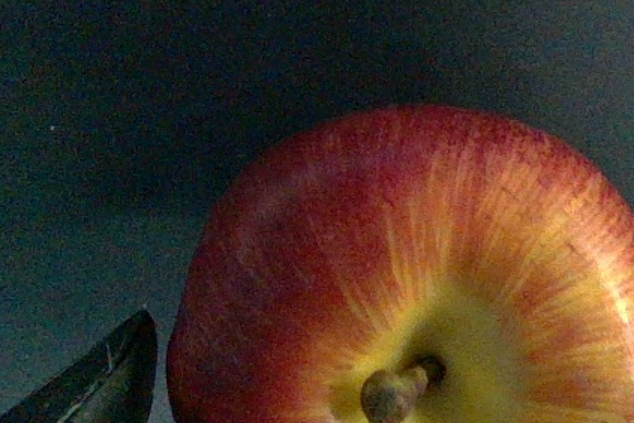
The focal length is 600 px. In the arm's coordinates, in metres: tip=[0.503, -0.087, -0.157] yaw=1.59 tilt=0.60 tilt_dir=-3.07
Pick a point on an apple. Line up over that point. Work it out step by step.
Apple: pixel (324, 272)
Going straight down, the gripper lands at: (399, 337)
Offset right in the picture ≈ -0.010 m
Offset up in the picture ≈ 0.012 m
Picture right, in the arm's axes = (cos(yaw), sin(yaw)) = (cos(1.59), sin(1.59)) = (-0.019, 1.000)
Picture up, in the arm's axes = (-sin(yaw), cos(yaw)) = (-1.000, -0.019)
Move = offset right * picture right + offset up * picture up = -0.010 * (-0.019, 1.000) + 0.012 * (-1.000, -0.019) = (-0.012, -0.010) m
Goal = tip + move = (0.503, -0.087) + (-0.012, -0.010) = (0.491, -0.097) m
Distance to move = sqrt((-0.012)^2 + (-0.010)^2) = 0.016 m
Already lined up (within 0.02 m)? 0.016 < 0.02, so yes
